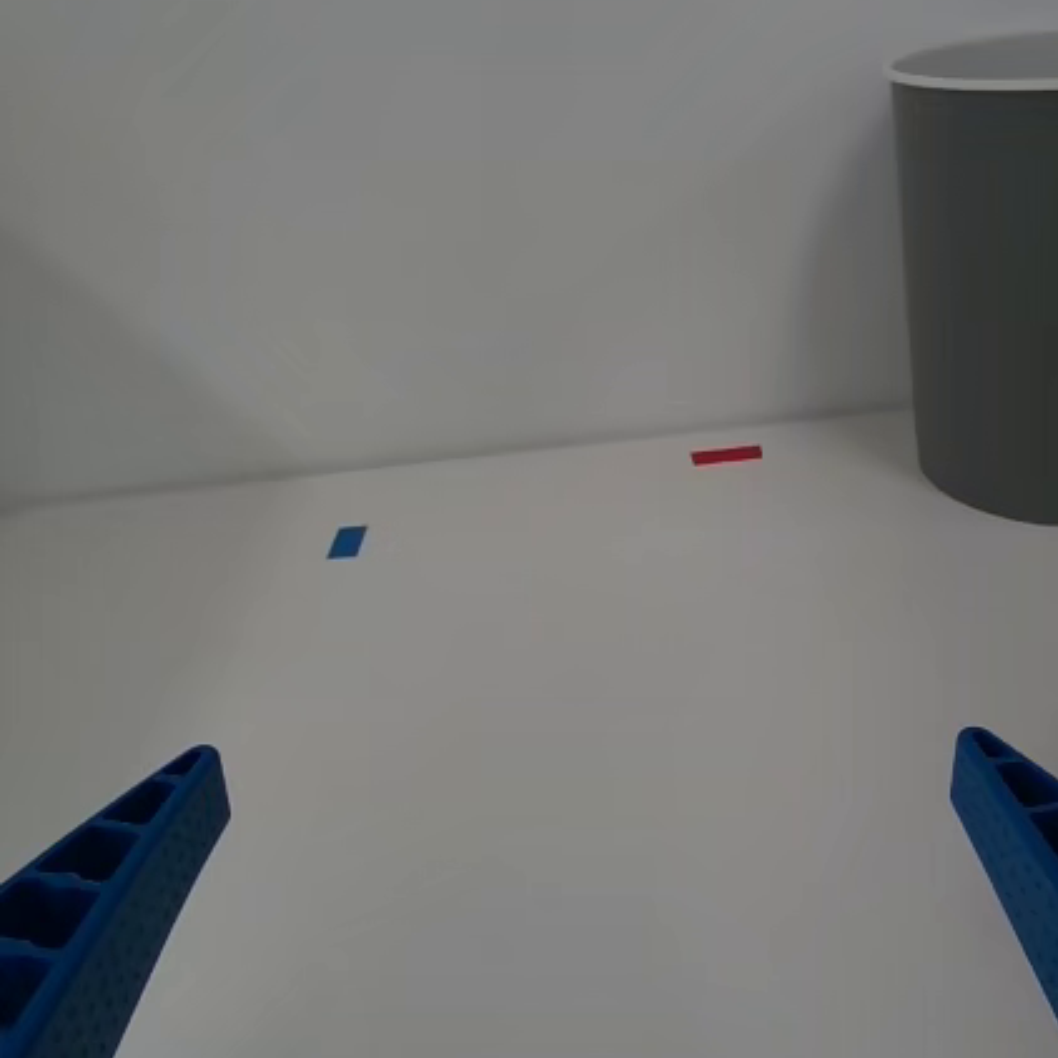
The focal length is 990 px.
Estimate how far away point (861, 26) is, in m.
0.565
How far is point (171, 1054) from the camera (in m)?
0.313
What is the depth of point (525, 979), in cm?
32.4
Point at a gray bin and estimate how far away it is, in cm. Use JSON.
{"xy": [1054, 234], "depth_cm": 44.8}
